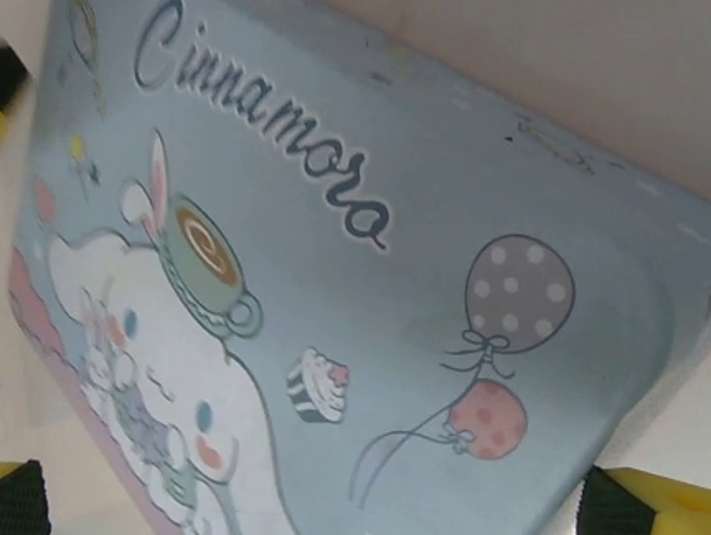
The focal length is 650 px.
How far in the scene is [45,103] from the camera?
0.17m

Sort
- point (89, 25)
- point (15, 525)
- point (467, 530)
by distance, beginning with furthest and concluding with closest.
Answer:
point (89, 25), point (467, 530), point (15, 525)

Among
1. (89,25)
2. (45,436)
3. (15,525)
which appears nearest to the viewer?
(15,525)

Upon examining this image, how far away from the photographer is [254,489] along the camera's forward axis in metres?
0.13

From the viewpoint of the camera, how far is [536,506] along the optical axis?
97mm

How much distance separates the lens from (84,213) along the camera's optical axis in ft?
0.55

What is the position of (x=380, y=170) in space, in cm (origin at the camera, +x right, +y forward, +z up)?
(0.4, 10.5, 1.6)

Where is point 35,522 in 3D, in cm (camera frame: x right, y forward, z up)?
(-4.6, 8.9, -3.7)

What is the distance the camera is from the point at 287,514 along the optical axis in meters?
0.13

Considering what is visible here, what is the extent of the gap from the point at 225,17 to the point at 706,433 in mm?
136

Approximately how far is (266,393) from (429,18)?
0.12 meters

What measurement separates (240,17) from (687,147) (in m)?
0.10

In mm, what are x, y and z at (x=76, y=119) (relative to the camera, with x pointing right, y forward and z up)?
(-74, 164, 39)

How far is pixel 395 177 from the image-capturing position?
4.07 inches

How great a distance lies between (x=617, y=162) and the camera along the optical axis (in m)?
0.14

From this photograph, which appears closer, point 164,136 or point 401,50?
point 164,136

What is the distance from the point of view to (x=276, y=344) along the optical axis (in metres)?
0.12

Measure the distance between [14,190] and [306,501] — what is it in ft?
1.10

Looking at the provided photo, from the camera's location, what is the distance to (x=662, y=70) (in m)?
0.15

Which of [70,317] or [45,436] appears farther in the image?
[45,436]

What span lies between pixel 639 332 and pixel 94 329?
0.14 metres

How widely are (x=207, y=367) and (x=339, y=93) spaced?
66mm

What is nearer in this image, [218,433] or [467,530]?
[467,530]
